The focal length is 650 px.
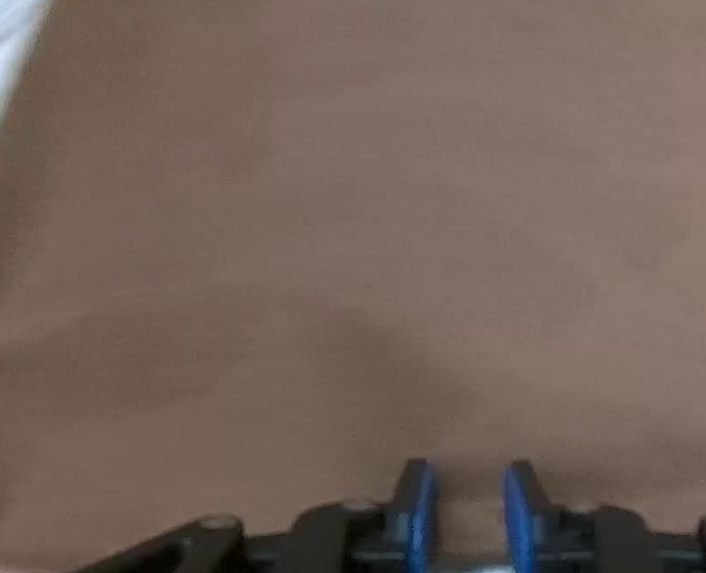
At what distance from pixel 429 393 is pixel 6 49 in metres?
0.210

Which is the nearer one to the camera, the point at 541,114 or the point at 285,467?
the point at 285,467

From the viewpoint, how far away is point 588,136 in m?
0.213

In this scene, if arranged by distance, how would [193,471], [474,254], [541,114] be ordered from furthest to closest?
[541,114], [474,254], [193,471]

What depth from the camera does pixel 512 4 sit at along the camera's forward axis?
0.785 ft

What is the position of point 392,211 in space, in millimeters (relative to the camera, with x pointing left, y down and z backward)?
(-11, -22, -190)

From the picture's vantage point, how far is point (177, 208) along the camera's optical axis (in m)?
0.183

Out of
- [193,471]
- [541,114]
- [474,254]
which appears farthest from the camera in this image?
[541,114]

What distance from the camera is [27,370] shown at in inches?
6.12

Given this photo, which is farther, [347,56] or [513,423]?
[347,56]

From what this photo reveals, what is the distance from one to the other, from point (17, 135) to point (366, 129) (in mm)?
115

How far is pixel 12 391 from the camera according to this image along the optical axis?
0.152m

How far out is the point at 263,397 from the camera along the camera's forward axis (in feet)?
0.530

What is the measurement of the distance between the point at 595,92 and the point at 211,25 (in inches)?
5.71

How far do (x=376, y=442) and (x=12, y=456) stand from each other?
3.81 inches

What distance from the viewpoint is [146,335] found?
0.540ft

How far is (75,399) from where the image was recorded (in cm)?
15.5

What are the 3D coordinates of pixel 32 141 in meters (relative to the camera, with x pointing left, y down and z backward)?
(0.104, -0.046, -0.183)

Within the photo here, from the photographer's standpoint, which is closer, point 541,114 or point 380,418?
point 380,418

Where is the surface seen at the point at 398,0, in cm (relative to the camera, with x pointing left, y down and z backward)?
(-1.4, -11.2, -23.3)

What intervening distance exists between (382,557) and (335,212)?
0.374 feet

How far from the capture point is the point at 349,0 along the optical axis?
9.06 inches

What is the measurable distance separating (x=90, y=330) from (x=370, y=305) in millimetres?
78
